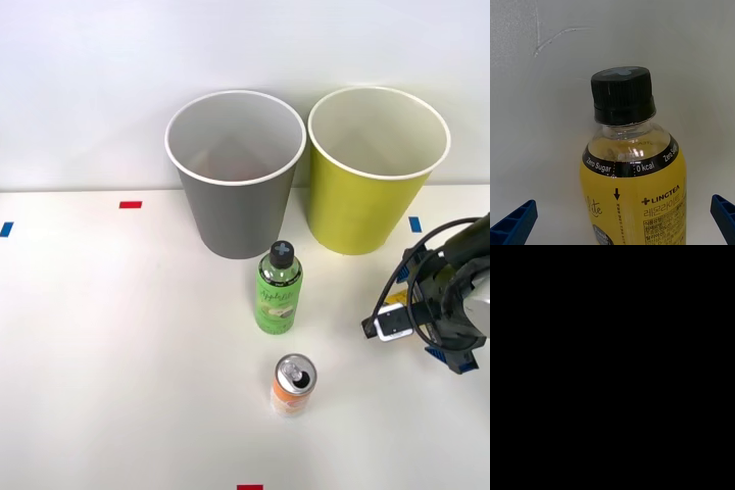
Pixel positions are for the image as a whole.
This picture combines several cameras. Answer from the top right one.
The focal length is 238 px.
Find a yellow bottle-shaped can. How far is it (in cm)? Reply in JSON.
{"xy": [635, 213], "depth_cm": 11.9}
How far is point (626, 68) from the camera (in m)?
0.147
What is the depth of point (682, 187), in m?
0.129
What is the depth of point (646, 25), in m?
0.142
